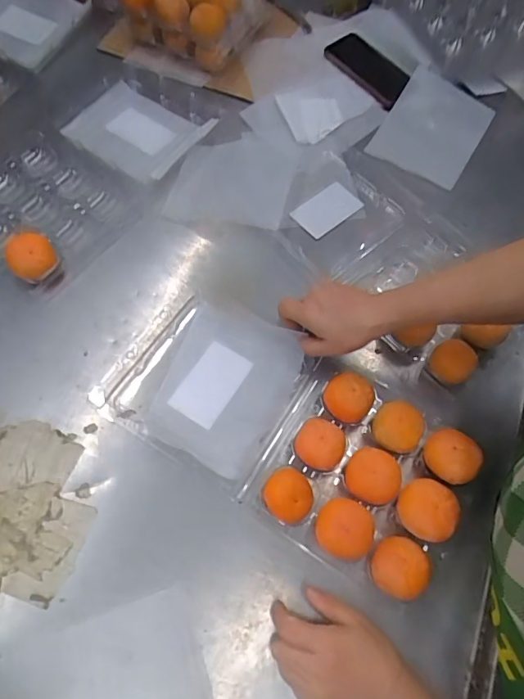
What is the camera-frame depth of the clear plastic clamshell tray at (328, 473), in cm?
53.1
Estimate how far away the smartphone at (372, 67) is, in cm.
81.9
